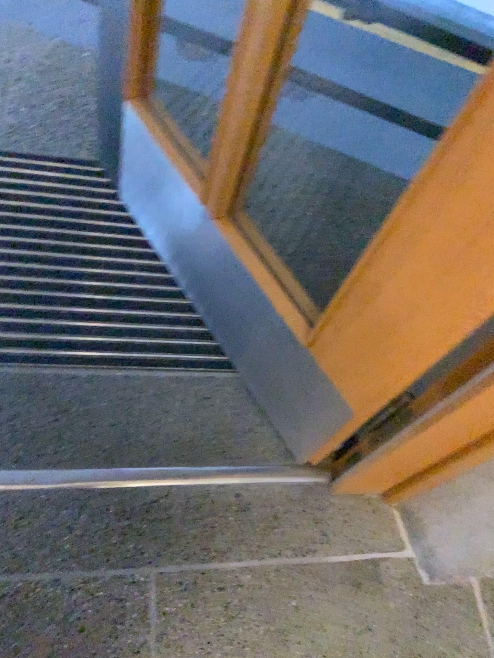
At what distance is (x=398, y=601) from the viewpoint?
1115 millimetres

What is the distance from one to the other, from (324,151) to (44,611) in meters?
1.49

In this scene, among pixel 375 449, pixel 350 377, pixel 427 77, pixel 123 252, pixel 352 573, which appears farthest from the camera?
pixel 427 77

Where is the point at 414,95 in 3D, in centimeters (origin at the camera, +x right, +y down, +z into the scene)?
(107, -145, 349)

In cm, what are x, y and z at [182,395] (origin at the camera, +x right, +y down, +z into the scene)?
(-14, 17, 124)

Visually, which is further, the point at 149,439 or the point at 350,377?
the point at 149,439

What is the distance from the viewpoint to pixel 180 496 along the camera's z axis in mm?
1132

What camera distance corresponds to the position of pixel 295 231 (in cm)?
159

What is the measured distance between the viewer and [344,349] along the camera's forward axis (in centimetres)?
91

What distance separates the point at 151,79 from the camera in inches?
49.1

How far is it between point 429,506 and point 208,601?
0.48 metres

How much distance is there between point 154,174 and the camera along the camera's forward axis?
4.18 ft

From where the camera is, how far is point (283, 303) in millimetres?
1022

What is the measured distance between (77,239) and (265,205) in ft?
1.82

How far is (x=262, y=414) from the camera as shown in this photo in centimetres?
125

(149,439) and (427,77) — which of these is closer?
(149,439)

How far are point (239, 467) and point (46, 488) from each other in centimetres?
40

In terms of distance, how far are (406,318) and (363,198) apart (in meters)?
1.04

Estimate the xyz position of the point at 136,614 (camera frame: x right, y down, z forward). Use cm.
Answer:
(-20, 53, 100)

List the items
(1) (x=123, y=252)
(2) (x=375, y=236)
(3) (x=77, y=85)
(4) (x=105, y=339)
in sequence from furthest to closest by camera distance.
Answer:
(3) (x=77, y=85) → (1) (x=123, y=252) → (4) (x=105, y=339) → (2) (x=375, y=236)

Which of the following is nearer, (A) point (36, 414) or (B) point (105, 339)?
(A) point (36, 414)

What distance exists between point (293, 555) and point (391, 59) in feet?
11.6

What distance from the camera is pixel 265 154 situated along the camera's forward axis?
5.69 ft
